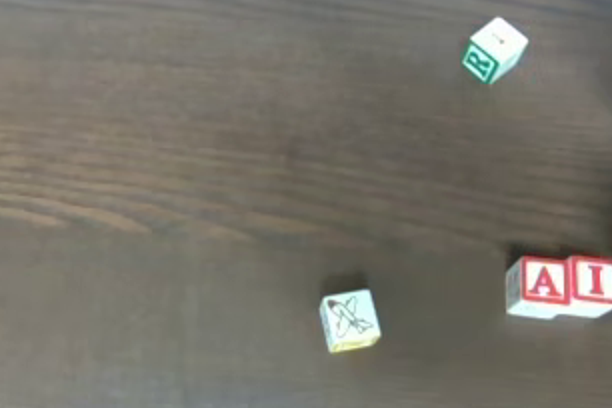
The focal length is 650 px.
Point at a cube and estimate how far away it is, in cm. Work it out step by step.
Location: (499, 43)
Edge pixels: (476, 33), (511, 68)
Size in the image = sqrt((511 - 476)^2 + (68 - 33)^2) = 49 px
Actual size: about 3.6 cm
Depth = focal length * actual size / size in the image = 650 * 3.6 / 49 = 47.8 cm
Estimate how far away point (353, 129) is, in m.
0.483
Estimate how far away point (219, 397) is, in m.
0.420
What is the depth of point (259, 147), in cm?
48.3
